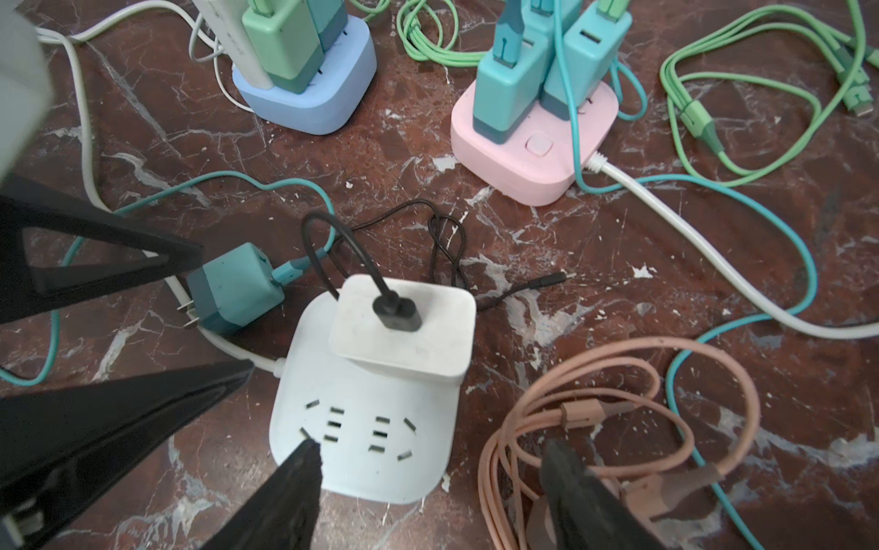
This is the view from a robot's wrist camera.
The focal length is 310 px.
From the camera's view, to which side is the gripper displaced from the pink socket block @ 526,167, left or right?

Left

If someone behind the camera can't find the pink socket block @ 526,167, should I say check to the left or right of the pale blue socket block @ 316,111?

Right

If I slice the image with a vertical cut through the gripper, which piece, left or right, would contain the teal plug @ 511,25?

Right

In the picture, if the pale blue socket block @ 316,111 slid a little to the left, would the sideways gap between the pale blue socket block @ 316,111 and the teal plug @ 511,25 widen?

Yes

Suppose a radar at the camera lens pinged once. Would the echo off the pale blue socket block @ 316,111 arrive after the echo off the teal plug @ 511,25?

Yes

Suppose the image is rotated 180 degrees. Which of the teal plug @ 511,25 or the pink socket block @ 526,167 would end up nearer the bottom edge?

The teal plug

